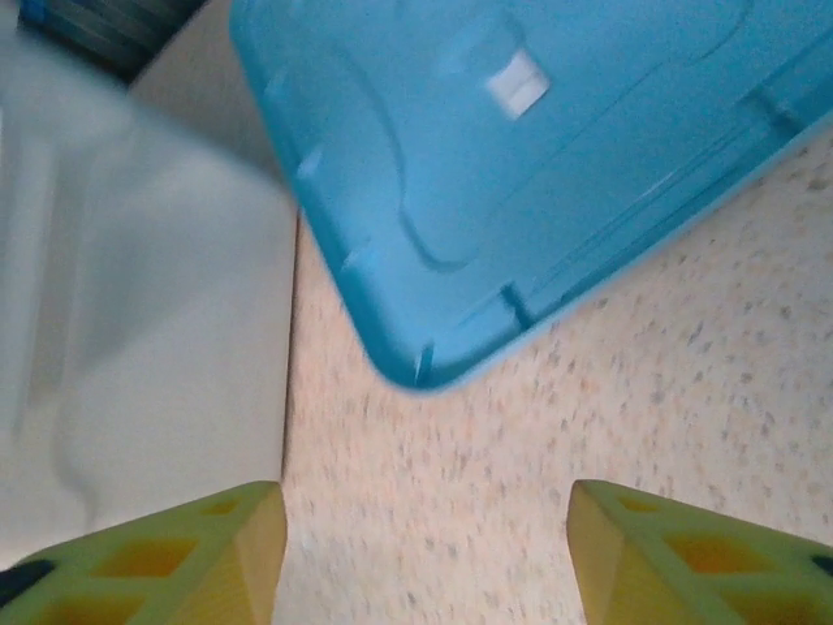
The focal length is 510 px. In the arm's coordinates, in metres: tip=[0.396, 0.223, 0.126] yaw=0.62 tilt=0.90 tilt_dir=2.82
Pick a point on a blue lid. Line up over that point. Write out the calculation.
Blue lid: at (487, 155)
Where the gripper would land: (613, 468)
Error right in the image ≈ -0.039 m
Error up in the image ≈ 0.133 m
Image right, in the arm's axes = (cos(yaw), sin(yaw)) = (cos(0.62), sin(0.62)) = (0.814, 0.581)
Image up, in the arm's axes = (-sin(yaw), cos(yaw)) = (-0.581, 0.814)
Move = error right × image right + error up × image up = -0.039 × (0.814, 0.581) + 0.133 × (-0.581, 0.814) = (-0.109, 0.086) m
New position = tip + move = (0.396, 0.223) + (-0.109, 0.086) = (0.287, 0.309) m
Length of the move = √((-0.109)² + 0.086²) = 0.139 m
Already lined up (within 0.02 m)? 0.139 ≥ 0.02, so no
